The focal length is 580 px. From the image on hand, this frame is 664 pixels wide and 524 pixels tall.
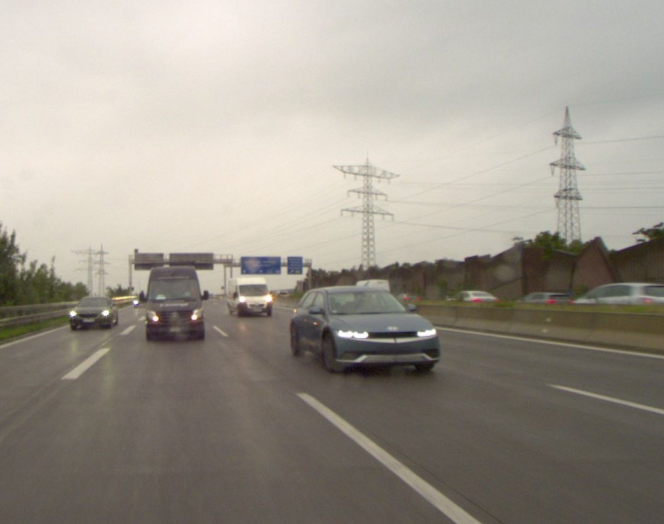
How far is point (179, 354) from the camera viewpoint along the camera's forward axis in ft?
49.4

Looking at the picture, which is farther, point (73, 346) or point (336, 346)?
point (73, 346)

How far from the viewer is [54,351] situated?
15.4 metres

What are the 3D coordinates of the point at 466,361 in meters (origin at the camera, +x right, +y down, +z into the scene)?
(2.69, 2.21, 13.99)

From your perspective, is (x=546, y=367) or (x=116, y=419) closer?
(x=116, y=419)

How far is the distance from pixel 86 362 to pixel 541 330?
1293cm

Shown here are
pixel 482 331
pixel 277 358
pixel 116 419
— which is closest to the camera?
pixel 116 419

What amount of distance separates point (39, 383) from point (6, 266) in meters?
27.5

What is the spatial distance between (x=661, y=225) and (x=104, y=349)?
48.8m

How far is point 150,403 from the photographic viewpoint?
8.35m

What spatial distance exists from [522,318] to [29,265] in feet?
126

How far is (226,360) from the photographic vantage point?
1369 centimetres

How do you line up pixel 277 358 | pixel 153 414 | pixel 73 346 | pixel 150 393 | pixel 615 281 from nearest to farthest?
1. pixel 153 414
2. pixel 150 393
3. pixel 277 358
4. pixel 73 346
5. pixel 615 281

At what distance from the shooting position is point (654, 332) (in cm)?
1513

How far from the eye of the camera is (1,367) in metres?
12.0

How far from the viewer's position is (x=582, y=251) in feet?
196

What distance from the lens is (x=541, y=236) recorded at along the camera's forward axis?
65.5m

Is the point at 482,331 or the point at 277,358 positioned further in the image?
the point at 482,331

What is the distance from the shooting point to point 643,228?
5525 cm

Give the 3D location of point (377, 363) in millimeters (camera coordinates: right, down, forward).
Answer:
(783, 2195, 13130)

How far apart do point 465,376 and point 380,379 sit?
5.00 ft

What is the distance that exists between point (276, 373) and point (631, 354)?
829 centimetres

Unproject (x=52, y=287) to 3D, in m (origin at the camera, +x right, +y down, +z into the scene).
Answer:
(-28.48, 2.42, 54.35)
